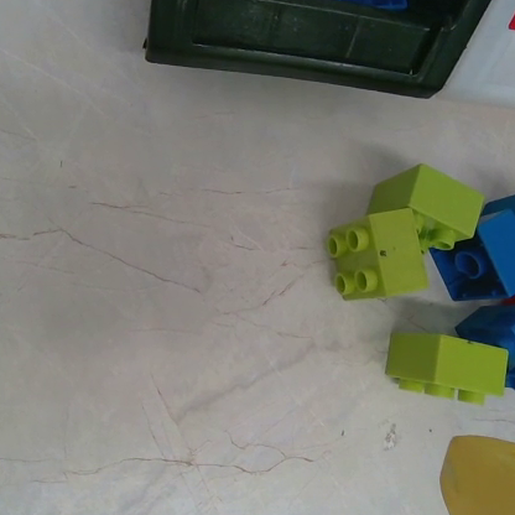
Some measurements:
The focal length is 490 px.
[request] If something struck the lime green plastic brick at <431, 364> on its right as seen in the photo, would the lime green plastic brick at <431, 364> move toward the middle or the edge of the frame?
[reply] the middle
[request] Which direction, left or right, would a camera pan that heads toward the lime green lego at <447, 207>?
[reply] right
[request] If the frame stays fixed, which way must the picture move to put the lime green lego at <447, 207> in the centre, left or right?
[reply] left
